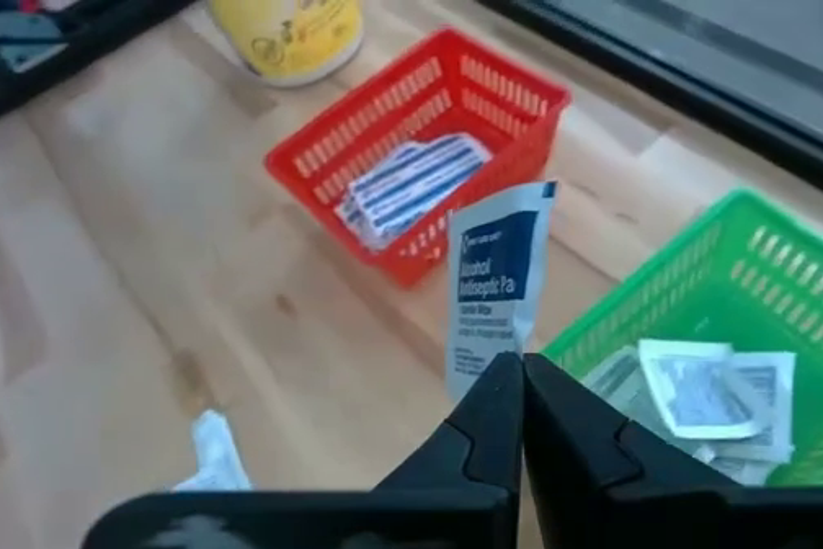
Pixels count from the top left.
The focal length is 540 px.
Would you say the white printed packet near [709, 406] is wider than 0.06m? no
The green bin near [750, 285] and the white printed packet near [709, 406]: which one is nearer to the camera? the white printed packet
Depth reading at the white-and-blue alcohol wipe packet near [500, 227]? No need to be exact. 0.12m
